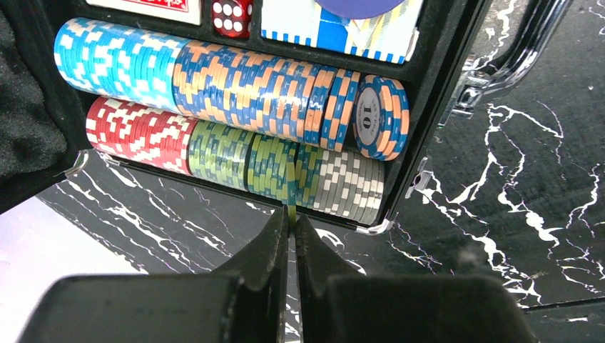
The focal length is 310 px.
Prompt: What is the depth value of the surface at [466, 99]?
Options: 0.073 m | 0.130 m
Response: 0.130 m

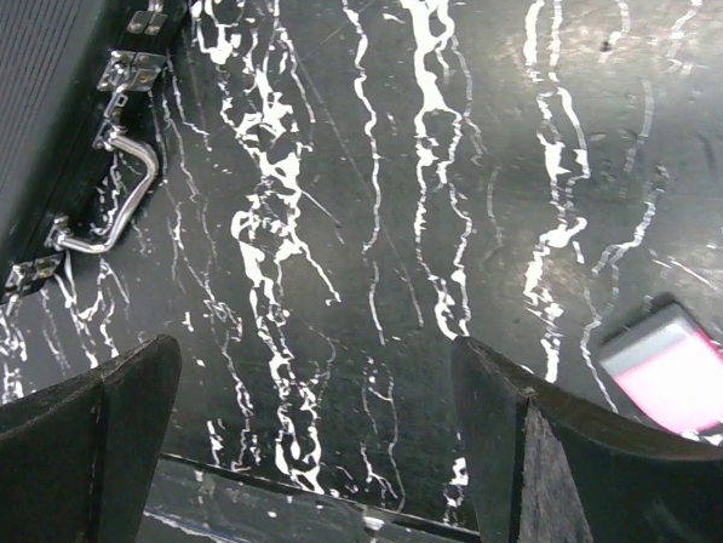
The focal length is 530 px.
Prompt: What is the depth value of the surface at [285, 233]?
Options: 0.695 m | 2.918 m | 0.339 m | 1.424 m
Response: 0.339 m

